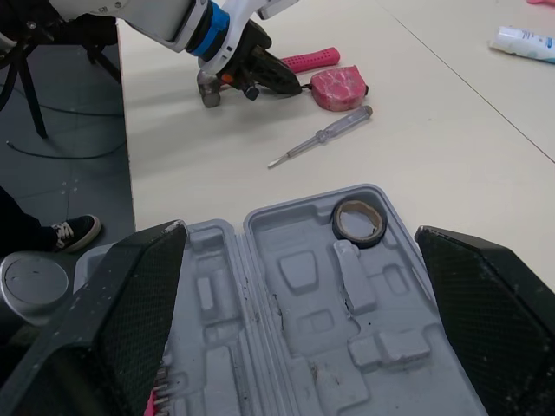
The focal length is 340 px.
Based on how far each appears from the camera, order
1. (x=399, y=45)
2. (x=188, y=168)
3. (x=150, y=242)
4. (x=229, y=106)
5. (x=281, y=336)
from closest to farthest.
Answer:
(x=150, y=242) < (x=281, y=336) < (x=188, y=168) < (x=229, y=106) < (x=399, y=45)

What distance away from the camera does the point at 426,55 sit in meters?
0.437

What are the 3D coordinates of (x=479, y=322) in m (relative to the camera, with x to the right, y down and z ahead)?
(0.044, 0.024, 0.072)

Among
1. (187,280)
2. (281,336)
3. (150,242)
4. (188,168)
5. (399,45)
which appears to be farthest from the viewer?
(399,45)

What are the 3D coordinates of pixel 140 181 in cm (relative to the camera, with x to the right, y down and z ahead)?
(-13.3, -2.9, 32.3)

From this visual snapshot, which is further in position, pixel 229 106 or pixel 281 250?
pixel 229 106

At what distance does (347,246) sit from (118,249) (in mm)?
204

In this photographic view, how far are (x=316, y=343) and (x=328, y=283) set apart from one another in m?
0.044

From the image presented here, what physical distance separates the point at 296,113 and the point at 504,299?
1.104 ft

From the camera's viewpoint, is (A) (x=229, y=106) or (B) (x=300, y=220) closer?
(B) (x=300, y=220)

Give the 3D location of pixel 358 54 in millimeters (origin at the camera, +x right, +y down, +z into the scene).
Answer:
(106, -208, 442)

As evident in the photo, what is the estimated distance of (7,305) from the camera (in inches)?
11.85

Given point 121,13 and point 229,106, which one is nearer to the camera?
point 121,13

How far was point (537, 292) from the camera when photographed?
0.205 feet

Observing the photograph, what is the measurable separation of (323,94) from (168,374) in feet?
0.997

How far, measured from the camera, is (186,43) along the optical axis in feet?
0.958

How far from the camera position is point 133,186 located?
320 mm

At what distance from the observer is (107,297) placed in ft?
0.195

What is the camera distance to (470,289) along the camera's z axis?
7.5 centimetres

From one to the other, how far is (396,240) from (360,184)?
7.4 centimetres

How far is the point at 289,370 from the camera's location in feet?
0.675

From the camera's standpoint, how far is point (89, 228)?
1.104m

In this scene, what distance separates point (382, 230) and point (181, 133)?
231 millimetres
